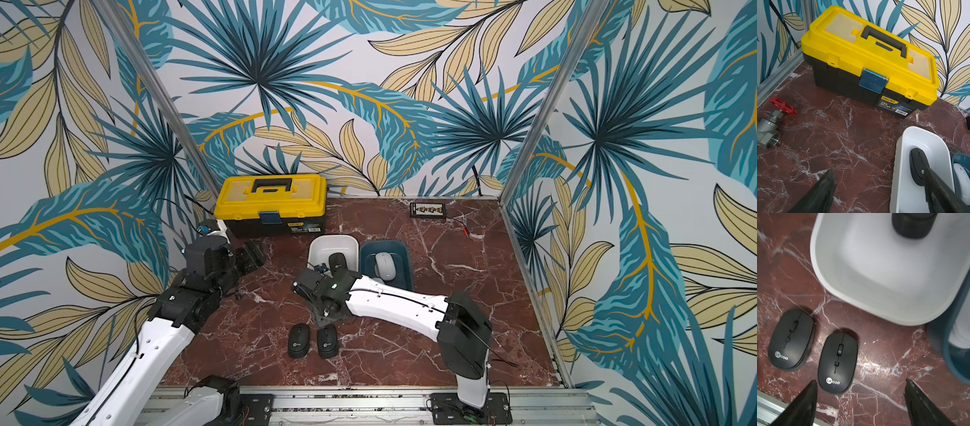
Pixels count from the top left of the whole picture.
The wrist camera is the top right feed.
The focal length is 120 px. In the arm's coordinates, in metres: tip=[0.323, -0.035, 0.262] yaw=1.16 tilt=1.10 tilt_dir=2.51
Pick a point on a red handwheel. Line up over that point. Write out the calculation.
Red handwheel: pixel (784, 106)
Spot straight below the gripper: (838, 184)
Error right in the image ≈ -0.154 m
Error up in the image ≈ 0.141 m
Image right, in the arm's axes = (cos(yaw), sin(yaw)) = (cos(1.16), sin(1.16)) = (0.399, 0.917)
Image up, in the arm's axes = (-sin(yaw), cos(yaw)) = (-0.917, 0.399)
Move = error right * image right + error up * image up = -0.154 * (0.399, 0.917) + 0.141 * (-0.917, 0.399) = (-0.191, -0.085) m
Goal = tip + move = (0.323, -0.035) + (-0.191, -0.085) = (0.132, -0.120) m
Length of the move = sqrt((-0.191)^2 + (-0.085)^2) = 0.209 m
Already lined up (within 0.02 m)? 0.209 >= 0.02, so no
